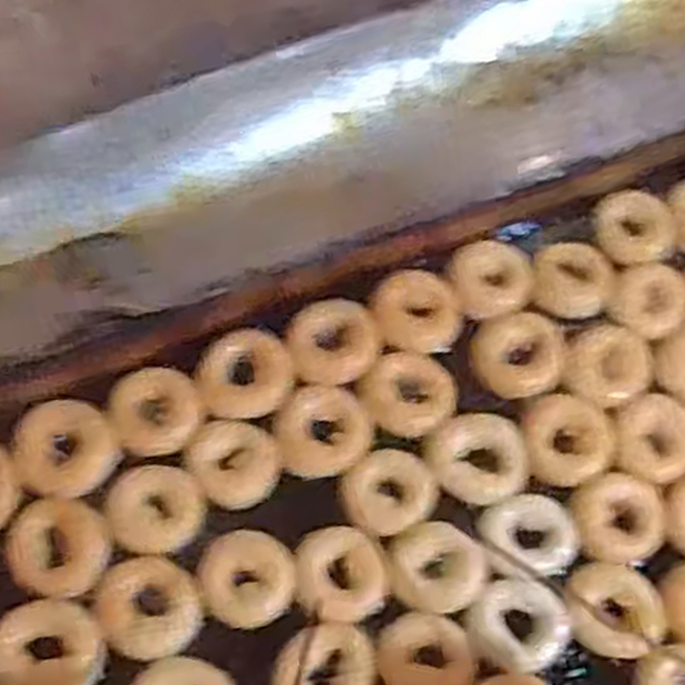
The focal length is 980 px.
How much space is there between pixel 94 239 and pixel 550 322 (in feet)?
1.211

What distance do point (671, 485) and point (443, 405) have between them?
0.629 ft

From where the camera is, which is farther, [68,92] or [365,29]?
[365,29]

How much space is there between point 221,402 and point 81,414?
108mm

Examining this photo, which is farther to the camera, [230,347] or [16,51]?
[230,347]

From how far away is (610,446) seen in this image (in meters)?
0.777

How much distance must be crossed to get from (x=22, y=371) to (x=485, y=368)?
0.363 metres

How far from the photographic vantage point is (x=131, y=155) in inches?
28.44

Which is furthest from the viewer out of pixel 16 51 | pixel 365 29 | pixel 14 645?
pixel 365 29

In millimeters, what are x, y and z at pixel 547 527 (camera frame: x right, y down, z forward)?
(157, 143, 743)

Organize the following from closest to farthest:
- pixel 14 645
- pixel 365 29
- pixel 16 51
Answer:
pixel 16 51 < pixel 14 645 < pixel 365 29

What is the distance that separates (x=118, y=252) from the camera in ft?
2.450

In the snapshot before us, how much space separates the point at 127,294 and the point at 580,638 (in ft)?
1.385

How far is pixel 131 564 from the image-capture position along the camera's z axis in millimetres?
723

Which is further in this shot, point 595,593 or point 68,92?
point 595,593

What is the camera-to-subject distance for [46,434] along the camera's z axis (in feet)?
2.473

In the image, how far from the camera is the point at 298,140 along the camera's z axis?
77.0 cm

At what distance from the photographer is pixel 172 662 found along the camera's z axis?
693mm

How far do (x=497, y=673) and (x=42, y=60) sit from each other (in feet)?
1.675

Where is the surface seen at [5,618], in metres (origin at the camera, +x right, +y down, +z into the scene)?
(-0.247, 0.202, 0.697)

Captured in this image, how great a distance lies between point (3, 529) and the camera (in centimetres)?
72.4

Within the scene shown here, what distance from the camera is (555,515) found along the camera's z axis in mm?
747

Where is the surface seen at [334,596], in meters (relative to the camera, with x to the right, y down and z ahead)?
(-0.006, 0.190, 0.713)
